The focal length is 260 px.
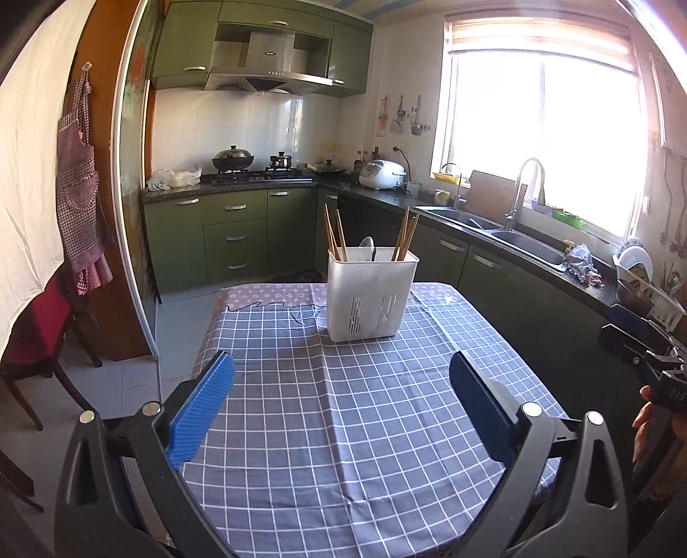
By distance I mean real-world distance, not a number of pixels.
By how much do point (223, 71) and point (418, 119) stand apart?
1411 mm

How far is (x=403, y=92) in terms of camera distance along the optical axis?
1628 mm

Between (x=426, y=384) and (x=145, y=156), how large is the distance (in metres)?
2.14

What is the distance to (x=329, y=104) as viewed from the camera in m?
2.11

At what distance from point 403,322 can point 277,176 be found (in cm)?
168.6

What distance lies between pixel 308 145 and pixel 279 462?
244.2 centimetres

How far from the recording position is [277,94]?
1.82 metres

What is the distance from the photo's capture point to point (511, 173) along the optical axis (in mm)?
1254

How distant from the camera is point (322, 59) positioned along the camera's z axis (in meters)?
1.60

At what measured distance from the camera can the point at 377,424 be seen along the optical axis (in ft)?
1.02

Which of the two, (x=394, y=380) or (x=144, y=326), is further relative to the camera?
(x=144, y=326)

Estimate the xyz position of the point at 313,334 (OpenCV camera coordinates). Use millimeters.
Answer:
(-50, 96, 469)

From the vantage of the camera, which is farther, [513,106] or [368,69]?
[368,69]

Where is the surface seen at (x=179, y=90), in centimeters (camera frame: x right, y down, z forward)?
(-126.3, -148.3, 135.8)

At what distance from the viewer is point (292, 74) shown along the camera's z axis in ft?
4.68

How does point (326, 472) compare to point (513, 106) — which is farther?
point (513, 106)

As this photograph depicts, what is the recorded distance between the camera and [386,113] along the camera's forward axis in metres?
1.82

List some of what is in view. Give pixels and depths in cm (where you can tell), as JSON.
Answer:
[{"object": "spoon", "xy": [365, 247], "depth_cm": 44.3}, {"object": "stove", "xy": [257, 173]}, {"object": "sink", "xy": [515, 240]}, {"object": "white slotted utensil holder", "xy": [372, 295], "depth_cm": 42.3}, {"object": "blue checked cloth", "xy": [343, 429], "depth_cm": 30.1}]
